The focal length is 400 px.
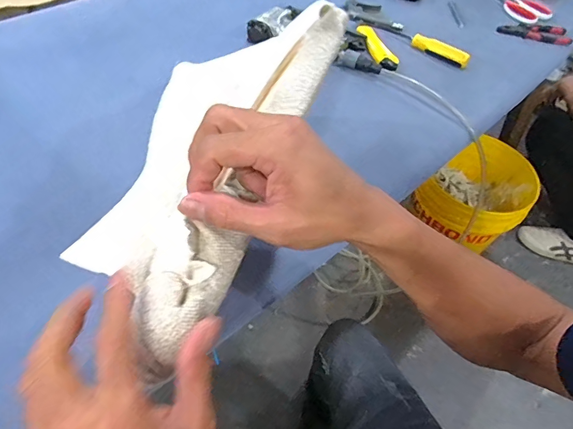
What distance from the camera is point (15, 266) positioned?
45.4cm

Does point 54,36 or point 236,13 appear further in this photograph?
point 236,13

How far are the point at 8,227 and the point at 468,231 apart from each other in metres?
1.034

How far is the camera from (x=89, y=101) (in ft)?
2.077

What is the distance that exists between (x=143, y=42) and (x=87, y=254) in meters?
0.574

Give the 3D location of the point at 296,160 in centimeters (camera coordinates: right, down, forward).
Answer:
(0.6, -3.1, 23.3)

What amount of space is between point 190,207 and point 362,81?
55.8 centimetres

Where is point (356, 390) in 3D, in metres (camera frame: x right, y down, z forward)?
(0.108, 0.272, 0.621)

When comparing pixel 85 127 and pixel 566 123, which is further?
pixel 566 123

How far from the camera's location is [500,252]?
141.6 centimetres

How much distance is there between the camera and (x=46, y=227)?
48.8 cm

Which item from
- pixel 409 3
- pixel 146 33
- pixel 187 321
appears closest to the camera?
pixel 187 321

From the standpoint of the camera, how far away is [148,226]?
0.984 ft

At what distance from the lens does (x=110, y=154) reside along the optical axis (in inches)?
22.06

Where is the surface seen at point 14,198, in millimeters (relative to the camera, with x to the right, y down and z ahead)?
(-338, -20, 503)

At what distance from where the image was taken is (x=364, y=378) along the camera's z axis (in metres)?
0.634

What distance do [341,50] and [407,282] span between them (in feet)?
1.832

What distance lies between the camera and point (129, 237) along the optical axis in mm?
298

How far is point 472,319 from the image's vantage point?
0.315 metres

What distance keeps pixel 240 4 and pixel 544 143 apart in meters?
1.112

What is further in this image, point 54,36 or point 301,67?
point 54,36

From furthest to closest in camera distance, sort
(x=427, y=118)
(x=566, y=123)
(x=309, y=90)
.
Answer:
(x=566, y=123) > (x=427, y=118) > (x=309, y=90)

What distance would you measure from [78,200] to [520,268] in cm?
141.5
